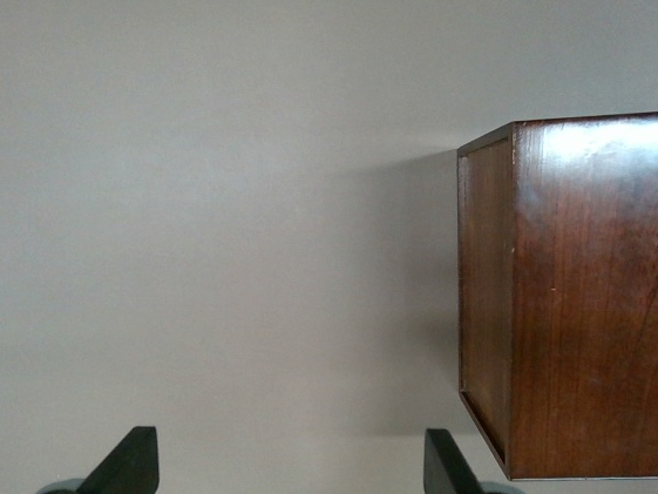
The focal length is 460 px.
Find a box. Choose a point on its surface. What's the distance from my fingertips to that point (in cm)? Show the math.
Where the fingertips would meet: at (290, 452), depth: about 16.4 cm
Box: at (596, 286), depth: about 41.2 cm
Ahead = object depth - fingertip depth = 41.2 - 16.4 = 24.8 cm
Right of the fingertips: about 26.4 cm
Down from the fingertips: about -5.7 cm
Straight-line distance = sqrt(ahead^2 + right^2 + down^2) = sqrt(24.8^2 + 26.4^2 + (-5.7)^2) = 36.7 cm
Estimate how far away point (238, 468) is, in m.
0.702
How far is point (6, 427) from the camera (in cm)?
71.3
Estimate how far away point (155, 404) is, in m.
0.692
